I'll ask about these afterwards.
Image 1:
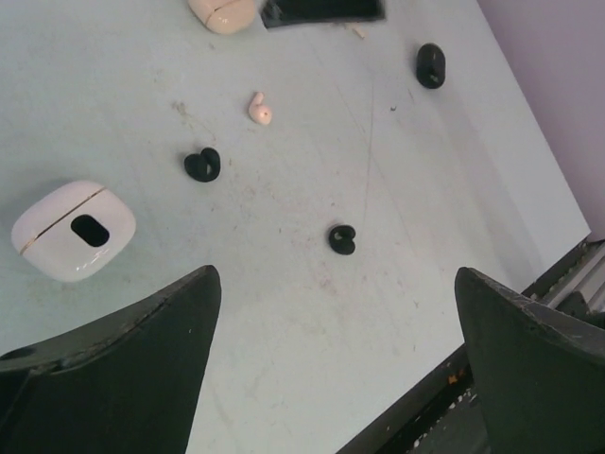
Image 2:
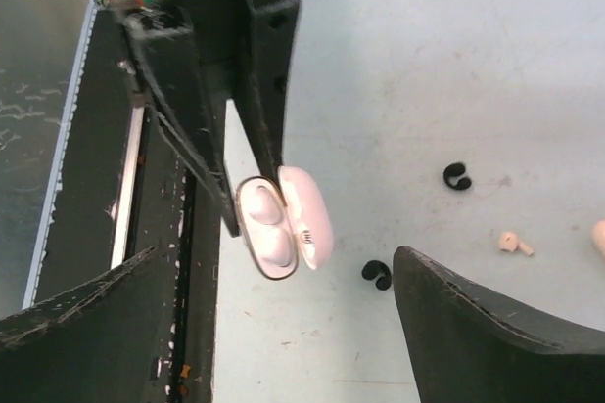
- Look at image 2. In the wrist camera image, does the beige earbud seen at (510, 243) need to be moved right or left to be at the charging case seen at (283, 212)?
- Left
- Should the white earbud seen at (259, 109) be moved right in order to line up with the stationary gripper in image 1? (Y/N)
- Y
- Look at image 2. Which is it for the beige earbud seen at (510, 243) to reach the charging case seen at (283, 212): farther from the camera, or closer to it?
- Closer
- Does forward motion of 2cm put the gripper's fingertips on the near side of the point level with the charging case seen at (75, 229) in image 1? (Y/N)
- Y
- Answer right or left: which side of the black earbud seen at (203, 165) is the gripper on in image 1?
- Right
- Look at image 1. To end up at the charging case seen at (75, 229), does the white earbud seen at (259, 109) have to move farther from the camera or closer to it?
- Closer
